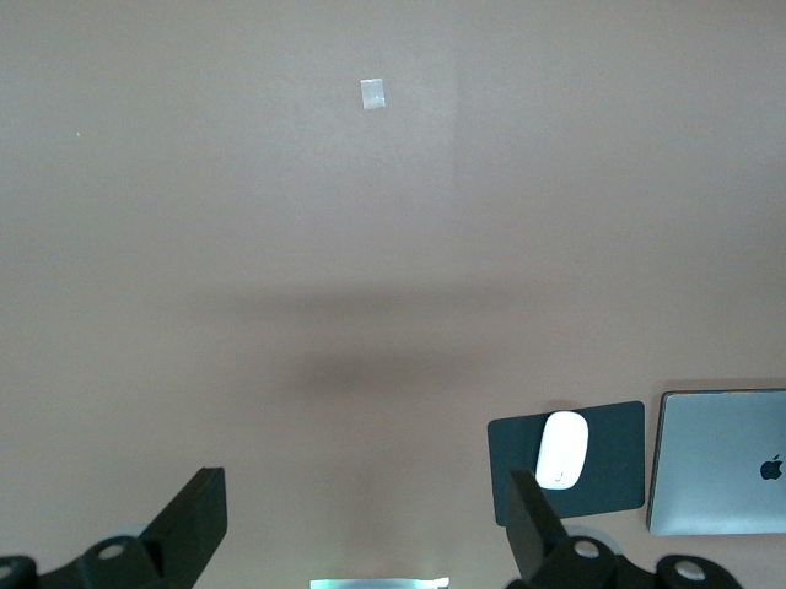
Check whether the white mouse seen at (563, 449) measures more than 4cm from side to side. Yes
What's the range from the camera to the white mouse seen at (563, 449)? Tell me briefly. The white mouse seen at (563, 449) sits 61.1cm from the camera.
